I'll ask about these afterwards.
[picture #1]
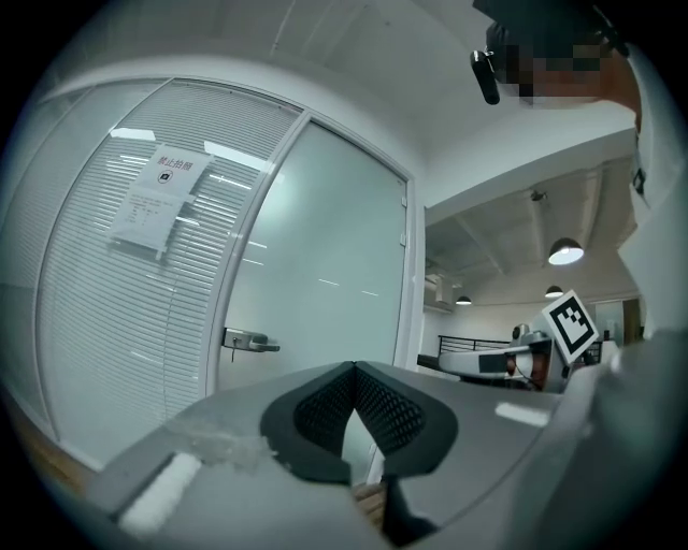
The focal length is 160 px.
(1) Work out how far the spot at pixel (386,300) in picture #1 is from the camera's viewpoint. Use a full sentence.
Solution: From where the picture was taken, the spot at pixel (386,300) in picture #1 is about 906 millimeters away.
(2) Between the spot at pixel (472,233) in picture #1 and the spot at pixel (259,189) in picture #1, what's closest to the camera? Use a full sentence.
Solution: Out of the spot at pixel (472,233) in picture #1 and the spot at pixel (259,189) in picture #1, closest to the camera is the spot at pixel (259,189) in picture #1.
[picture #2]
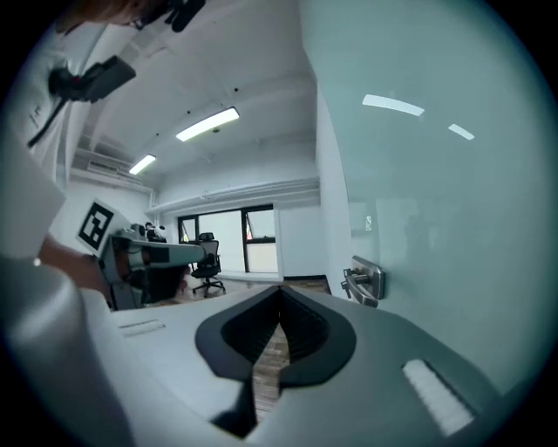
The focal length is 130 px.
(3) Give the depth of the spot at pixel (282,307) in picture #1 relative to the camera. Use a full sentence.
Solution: From where the picture was taken, the spot at pixel (282,307) in picture #1 is about 629 millimeters away.
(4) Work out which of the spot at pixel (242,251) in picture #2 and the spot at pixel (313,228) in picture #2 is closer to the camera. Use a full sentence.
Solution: Between the spot at pixel (242,251) in picture #2 and the spot at pixel (313,228) in picture #2, the one that comes first in depth is the spot at pixel (313,228) in picture #2.
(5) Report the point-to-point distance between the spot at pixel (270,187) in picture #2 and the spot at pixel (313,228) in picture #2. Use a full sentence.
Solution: The real-world distance between the spot at pixel (270,187) in picture #2 and the spot at pixel (313,228) in picture #2 is approximately 1245 millimeters.
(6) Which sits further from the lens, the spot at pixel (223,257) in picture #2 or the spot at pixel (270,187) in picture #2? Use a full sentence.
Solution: For the spot at pixel (270,187) in picture #2 versus the spot at pixel (223,257) in picture #2, the deeper object is the spot at pixel (223,257) in picture #2.
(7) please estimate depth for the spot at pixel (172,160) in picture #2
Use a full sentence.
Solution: Along the camera's viewing axis, the spot at pixel (172,160) in picture #2 is 2989 millimeters out.
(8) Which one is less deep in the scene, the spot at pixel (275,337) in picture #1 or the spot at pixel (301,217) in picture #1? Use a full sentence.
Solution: In the comparison between the spot at pixel (275,337) in picture #1 and the spot at pixel (301,217) in picture #1, the closer to the camera is the spot at pixel (275,337) in picture #1.
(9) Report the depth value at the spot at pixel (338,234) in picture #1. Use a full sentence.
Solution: From the lens, the spot at pixel (338,234) in picture #1 is about 800 millimeters away.
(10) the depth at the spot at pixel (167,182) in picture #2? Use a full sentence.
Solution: The spot at pixel (167,182) in picture #2 has a depth from the camera of 3629 millimeters.
